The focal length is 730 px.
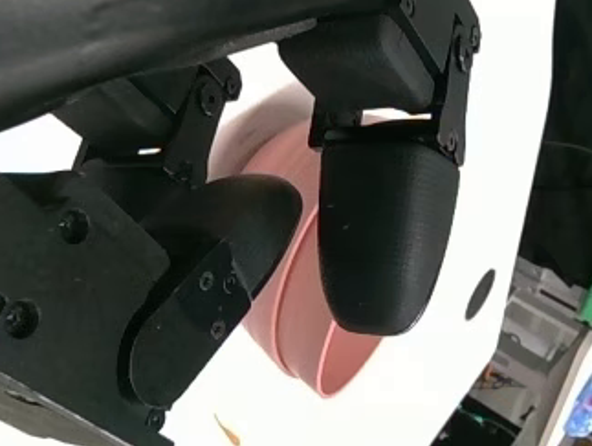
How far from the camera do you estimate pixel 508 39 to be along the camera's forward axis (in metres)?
0.522

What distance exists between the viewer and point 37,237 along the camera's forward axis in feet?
0.262

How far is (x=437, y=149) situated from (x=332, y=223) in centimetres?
2.2

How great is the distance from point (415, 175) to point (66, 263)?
61mm

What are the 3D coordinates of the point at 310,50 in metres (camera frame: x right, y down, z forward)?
(0.003, -0.028, 0.119)

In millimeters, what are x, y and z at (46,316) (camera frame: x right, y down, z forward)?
(-26, 10, 81)

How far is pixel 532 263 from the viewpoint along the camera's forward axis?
1.201 metres

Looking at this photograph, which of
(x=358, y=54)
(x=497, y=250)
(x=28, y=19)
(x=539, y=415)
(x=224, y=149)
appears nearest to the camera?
(x=28, y=19)

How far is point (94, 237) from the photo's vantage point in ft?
0.284

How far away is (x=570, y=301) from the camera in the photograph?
47.40 inches

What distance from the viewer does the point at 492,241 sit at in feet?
2.339

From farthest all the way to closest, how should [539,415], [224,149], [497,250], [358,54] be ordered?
[539,415]
[497,250]
[224,149]
[358,54]

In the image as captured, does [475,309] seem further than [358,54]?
Yes

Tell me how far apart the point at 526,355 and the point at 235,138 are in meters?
1.395

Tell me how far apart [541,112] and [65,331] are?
0.655 meters

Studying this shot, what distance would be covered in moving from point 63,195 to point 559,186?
3.497ft

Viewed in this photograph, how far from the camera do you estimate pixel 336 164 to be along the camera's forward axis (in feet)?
0.428

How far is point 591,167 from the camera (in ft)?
3.298

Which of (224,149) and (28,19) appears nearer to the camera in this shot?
(28,19)

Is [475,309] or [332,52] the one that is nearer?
[332,52]

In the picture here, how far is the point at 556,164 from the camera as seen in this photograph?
1037 mm

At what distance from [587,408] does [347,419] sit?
117.3 centimetres

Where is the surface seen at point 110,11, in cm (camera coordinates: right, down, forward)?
(-1.6, -1.8, 6.3)
